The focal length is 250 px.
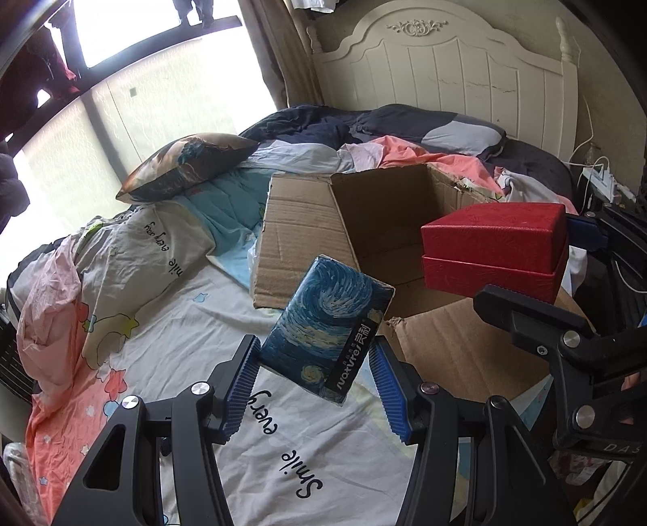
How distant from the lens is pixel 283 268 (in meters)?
0.175

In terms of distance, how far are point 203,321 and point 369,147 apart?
0.652 metres

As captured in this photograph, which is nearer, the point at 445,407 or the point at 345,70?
the point at 445,407

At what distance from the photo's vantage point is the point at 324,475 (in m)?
0.218

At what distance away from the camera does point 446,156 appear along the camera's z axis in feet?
1.823

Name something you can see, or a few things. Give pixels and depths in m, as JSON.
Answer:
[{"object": "tissue pack", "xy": [327, 327], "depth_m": 0.111}, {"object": "bed", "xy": [194, 351], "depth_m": 0.378}, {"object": "bedsheet", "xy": [242, 445], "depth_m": 0.256}]

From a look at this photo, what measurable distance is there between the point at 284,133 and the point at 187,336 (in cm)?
68.9

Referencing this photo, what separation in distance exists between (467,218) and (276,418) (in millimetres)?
298

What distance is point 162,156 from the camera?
50.5 centimetres

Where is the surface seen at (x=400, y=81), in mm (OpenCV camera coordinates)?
(436, -989, 911)

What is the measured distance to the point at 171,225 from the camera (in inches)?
20.76

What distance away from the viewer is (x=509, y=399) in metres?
0.095

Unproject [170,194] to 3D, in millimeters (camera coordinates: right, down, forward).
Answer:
(-381, -219, 557)

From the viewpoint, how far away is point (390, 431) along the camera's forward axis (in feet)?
0.779

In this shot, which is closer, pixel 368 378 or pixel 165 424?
pixel 165 424

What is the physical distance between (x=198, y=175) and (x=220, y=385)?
0.632m

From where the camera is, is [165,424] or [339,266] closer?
[165,424]

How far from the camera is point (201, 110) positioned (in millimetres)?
1045
